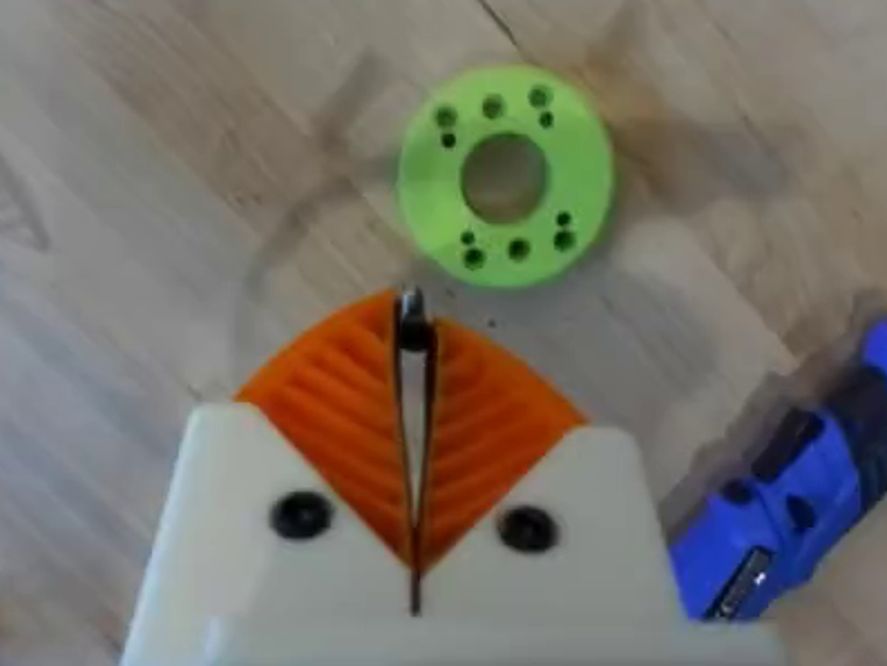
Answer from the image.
- What's the camera's distance to the lime-green disc @ (506, 101)?
[A] 25.8 inches
[B] 13.0 inches
- [B] 13.0 inches
- Grasp planning: width of the lime-green disc @ (506, 101)?
[A] 3.4 inches
[B] 0.7 inches
[C] 1.6 inches
- [A] 3.4 inches
